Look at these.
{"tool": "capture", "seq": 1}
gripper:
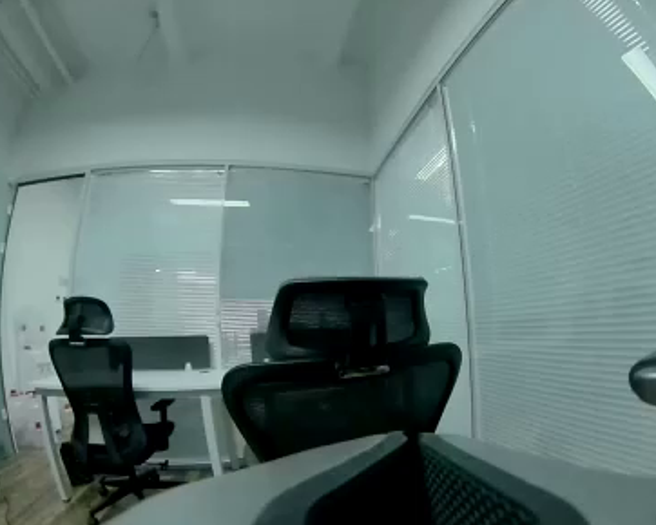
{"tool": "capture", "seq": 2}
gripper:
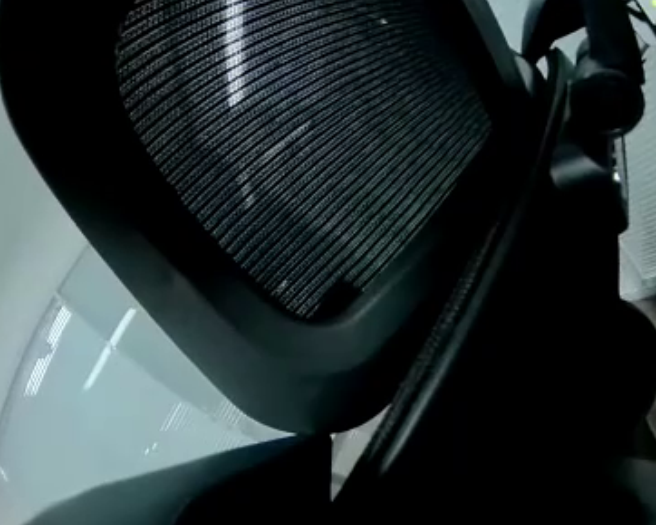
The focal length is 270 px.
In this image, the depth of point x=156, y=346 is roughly five feet.
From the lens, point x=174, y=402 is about four feet away.
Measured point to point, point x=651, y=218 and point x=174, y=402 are seven feet apart.
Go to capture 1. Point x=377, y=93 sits eight feet from the camera.
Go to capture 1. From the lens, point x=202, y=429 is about six feet away.
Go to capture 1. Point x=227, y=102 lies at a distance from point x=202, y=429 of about nine feet.
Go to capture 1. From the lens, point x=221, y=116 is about eight feet away.
